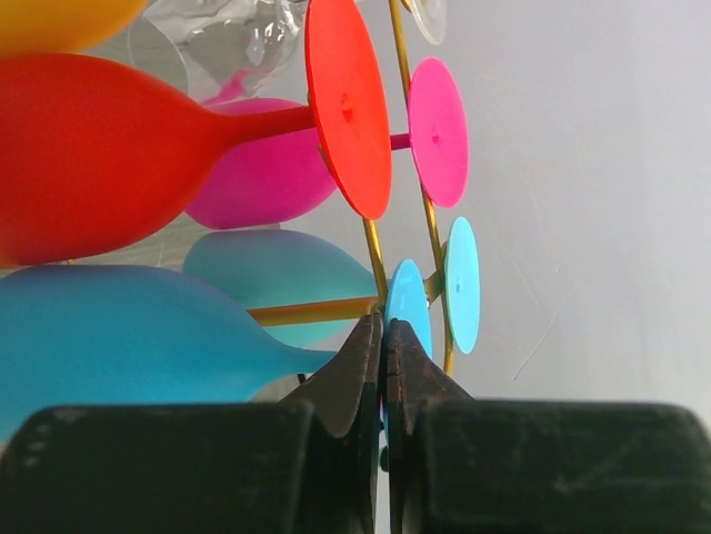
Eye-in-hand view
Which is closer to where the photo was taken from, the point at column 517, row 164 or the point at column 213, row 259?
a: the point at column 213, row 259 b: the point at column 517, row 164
a: the point at column 213, row 259
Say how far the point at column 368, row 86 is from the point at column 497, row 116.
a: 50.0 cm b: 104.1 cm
a: 50.0 cm
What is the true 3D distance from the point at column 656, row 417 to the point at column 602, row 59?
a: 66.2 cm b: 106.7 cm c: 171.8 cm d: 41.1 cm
a: 66.2 cm
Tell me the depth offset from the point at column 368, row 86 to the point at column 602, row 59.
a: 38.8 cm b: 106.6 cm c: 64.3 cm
a: 38.8 cm
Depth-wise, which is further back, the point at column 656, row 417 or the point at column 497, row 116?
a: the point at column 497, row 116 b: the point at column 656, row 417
a: the point at column 497, row 116
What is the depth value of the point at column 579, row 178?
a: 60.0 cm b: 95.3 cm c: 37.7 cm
a: 60.0 cm
